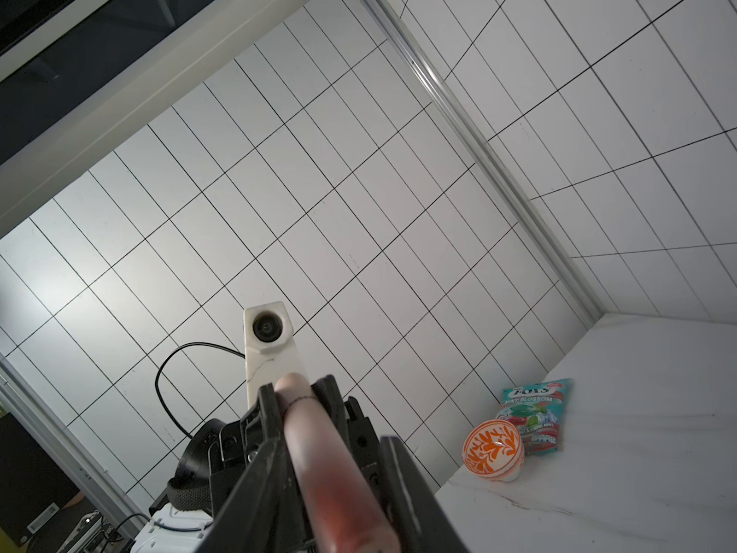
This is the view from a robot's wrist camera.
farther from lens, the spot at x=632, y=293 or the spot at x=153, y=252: The spot at x=632, y=293.
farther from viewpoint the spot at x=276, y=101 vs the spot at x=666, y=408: The spot at x=276, y=101.
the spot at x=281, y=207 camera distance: 65 cm.
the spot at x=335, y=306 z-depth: 68 cm.
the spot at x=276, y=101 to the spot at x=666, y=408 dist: 86 cm.
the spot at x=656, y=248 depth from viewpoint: 62 cm.
